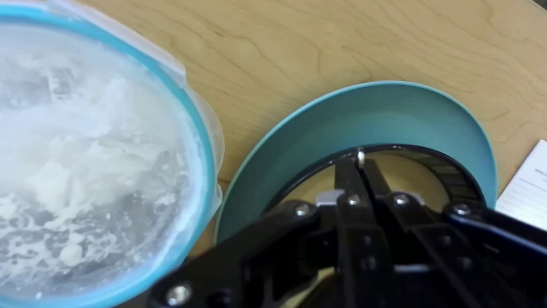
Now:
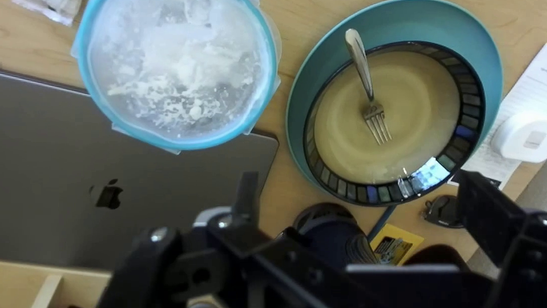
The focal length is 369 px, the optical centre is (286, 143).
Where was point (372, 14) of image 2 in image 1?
[339, 102]
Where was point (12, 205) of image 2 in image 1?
out of view
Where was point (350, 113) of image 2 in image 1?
hidden
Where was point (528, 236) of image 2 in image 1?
on the gripper
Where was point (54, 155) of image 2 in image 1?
out of view
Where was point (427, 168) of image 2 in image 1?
hidden
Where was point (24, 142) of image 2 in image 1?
out of view
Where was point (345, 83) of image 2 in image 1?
[303, 191]
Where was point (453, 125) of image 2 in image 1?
hidden
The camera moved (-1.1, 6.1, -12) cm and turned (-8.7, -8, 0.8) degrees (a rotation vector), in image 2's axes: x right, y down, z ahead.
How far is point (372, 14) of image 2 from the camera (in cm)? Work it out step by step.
In image 1: (339, 102)
Lens distortion: small
Without the rotation = (339, 102) rotated by (8.7, 8, -0.8) degrees = (395, 40)
Parallax in y = 40 − 14 = 26 px
Pixels from centre = 40 − 143 = -103 px
Depth = (focal length × move down − pixels from centre × move ahead) ÷ parallax = (369 × 6.1 − (-103) × (-12)) ÷ 26 = (2250.9 − 1236) ÷ 26 = 1014.9 ÷ 26 = 39.0 cm
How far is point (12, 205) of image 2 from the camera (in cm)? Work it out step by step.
In image 1: out of view, so can't triangulate
Depth by eye ≈ 42.4 cm
